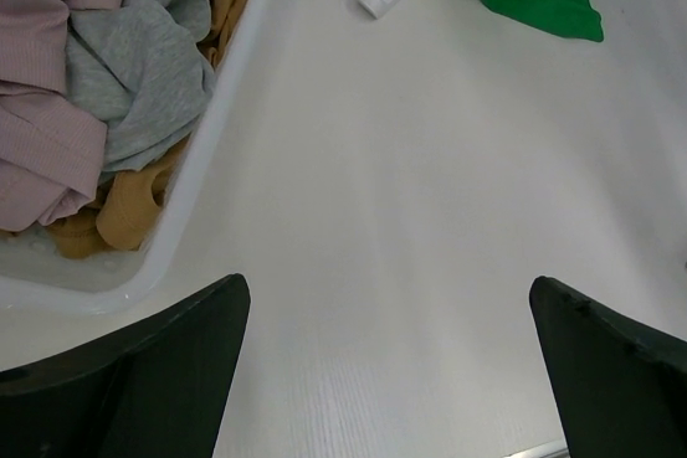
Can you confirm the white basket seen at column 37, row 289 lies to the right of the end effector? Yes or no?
no

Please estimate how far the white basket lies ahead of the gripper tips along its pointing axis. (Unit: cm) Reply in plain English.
It's 5.2 centimetres.

